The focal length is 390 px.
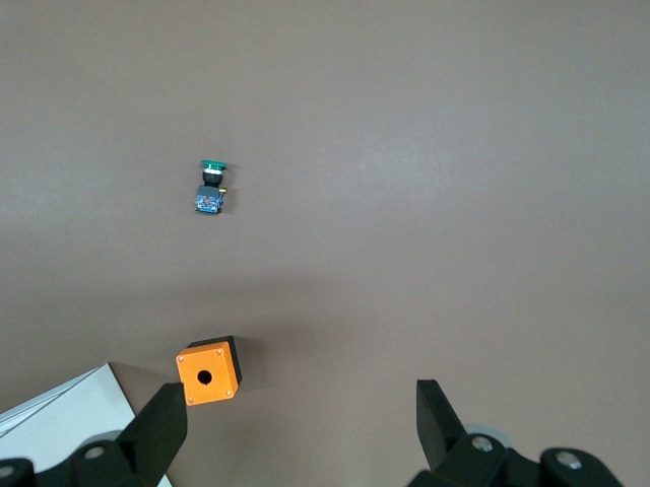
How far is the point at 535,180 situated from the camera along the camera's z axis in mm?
608

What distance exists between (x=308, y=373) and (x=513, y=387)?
0.338m

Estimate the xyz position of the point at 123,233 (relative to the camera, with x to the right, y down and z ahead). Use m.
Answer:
(-0.326, -0.018, 0.625)

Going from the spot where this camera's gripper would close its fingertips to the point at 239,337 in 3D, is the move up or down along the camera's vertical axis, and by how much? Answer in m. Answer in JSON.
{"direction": "down", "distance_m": 0.091}

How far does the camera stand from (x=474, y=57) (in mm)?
592

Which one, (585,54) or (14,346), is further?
(14,346)

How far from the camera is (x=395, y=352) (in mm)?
638

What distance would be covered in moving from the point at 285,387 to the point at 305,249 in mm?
231

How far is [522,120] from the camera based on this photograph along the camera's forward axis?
60.0 centimetres

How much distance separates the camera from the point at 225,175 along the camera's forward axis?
0.614 meters

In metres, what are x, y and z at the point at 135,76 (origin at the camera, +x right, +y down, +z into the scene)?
(-0.296, -0.260, 0.601)

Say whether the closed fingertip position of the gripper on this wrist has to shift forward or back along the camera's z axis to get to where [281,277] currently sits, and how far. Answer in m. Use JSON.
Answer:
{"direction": "forward", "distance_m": 0.465}

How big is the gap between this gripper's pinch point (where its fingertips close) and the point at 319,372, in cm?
50.2

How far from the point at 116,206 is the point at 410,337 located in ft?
1.692

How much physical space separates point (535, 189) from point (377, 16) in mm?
359

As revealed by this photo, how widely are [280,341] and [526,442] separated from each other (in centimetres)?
44.4

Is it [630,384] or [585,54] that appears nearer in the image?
[585,54]

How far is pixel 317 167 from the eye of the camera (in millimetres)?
611

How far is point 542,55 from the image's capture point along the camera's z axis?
1.936ft

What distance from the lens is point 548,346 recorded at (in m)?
0.633

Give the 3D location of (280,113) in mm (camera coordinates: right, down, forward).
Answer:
(-72, -203, 604)

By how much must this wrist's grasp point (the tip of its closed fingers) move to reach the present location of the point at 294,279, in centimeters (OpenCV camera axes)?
(-4.3, -0.5, 46.5)

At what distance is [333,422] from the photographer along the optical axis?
651mm

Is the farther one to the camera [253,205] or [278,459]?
[278,459]

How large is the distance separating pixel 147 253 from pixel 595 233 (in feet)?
2.336
